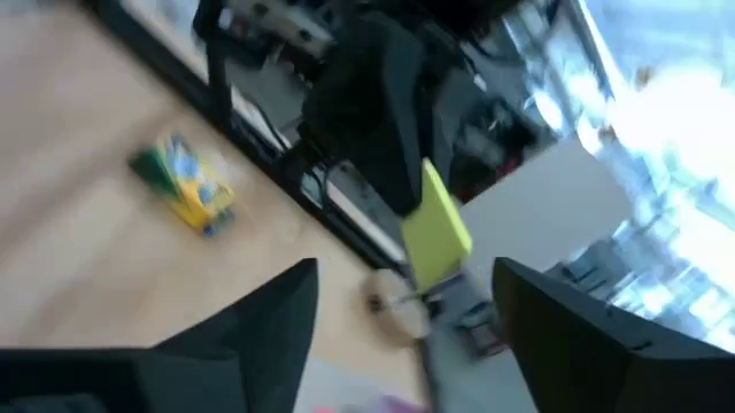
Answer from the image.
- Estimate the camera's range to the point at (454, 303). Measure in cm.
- Roughly 381.1 centimetres
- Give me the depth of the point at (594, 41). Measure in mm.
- Roughly 3577 millimetres
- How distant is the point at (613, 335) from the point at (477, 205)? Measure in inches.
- Roughly 21.1 inches
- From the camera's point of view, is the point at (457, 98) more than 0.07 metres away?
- Yep
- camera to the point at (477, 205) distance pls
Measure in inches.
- Roughly 22.9 inches
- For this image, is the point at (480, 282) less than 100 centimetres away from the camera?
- Yep
